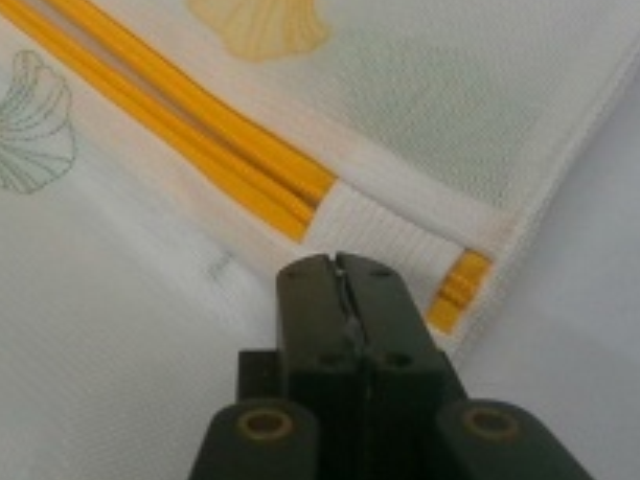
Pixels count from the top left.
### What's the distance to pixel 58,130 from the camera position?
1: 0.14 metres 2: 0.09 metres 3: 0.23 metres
1

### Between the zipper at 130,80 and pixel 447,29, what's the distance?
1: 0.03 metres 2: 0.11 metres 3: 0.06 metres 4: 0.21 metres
3

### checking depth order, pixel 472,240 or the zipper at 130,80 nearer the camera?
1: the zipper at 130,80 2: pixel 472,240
2

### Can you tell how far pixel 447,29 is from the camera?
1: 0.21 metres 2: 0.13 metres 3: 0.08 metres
2

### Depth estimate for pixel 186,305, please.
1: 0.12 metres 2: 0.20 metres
1

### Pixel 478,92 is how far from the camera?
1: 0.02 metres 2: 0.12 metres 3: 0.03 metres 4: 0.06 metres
2

